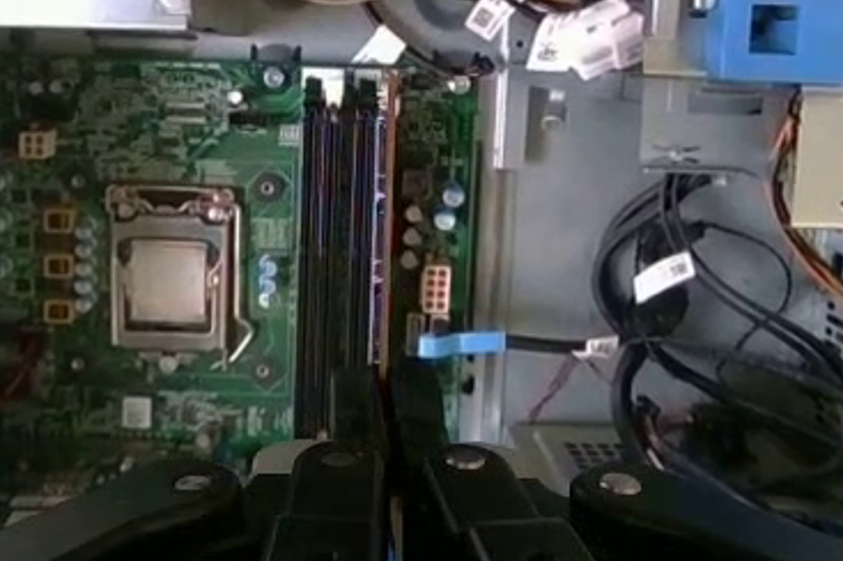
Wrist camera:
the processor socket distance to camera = 357 millimeters
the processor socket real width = 49 millimeters
